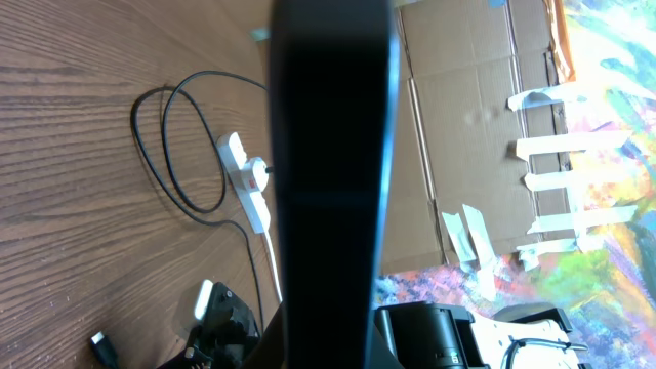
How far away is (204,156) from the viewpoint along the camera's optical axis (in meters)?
0.52

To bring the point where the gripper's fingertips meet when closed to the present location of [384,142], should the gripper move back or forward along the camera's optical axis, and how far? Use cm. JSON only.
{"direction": "back", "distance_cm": 4.9}

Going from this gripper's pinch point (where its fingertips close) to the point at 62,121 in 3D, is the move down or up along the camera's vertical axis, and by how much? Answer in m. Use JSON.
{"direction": "up", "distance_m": 0.086}

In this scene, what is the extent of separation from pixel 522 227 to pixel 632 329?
515 mm

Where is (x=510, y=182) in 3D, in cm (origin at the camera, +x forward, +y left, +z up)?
(104.9, -57.7, 0.7)

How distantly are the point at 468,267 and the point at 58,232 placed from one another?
3.632 feet

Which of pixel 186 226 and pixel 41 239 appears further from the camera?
pixel 186 226

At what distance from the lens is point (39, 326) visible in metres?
0.22

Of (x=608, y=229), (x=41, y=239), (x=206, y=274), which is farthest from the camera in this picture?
(x=608, y=229)

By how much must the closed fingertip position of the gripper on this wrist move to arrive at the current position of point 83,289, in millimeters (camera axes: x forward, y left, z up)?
(166, 193, -49)

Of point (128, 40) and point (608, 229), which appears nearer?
point (128, 40)

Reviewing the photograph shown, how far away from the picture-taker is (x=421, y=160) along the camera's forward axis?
1.06 metres

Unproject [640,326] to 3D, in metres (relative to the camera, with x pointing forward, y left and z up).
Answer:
(1.092, -1.028, -0.467)

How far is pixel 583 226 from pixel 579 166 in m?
0.20

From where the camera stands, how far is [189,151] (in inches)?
18.65

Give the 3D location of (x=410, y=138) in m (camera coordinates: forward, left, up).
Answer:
(1.051, -0.258, 0.146)

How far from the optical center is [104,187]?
0.996 feet

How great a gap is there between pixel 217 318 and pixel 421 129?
918 mm

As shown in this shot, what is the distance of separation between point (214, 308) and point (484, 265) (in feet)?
3.44

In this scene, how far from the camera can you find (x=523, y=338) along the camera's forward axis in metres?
0.36

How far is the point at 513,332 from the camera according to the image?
1.183 feet

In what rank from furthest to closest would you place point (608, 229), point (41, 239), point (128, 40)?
1. point (608, 229)
2. point (128, 40)
3. point (41, 239)

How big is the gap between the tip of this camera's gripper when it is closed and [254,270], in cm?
56.2

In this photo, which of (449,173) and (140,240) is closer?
(140,240)

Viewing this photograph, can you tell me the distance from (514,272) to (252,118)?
95.8 cm

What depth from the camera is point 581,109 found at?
3.274 ft

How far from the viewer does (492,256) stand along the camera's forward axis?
1.09 meters
